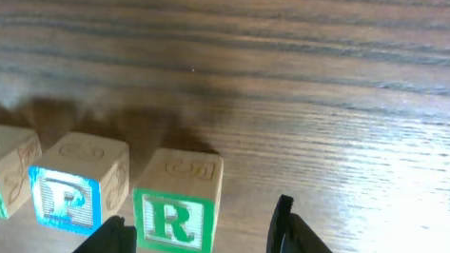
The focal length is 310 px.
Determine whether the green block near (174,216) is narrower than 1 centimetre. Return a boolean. false
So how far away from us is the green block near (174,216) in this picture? Estimated at 4.4 inches.
